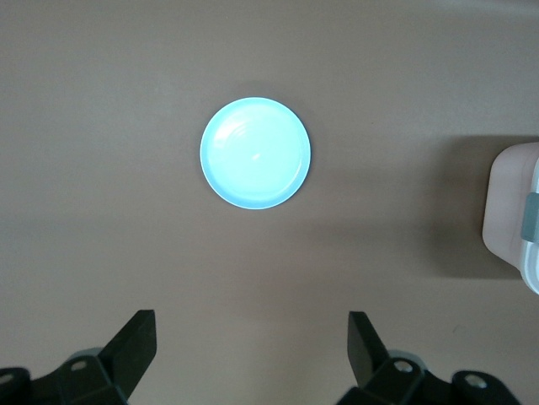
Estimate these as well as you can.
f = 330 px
Distance from the claw tips to the blue plate seen at (255, 147) is estimated at 42.8 cm.
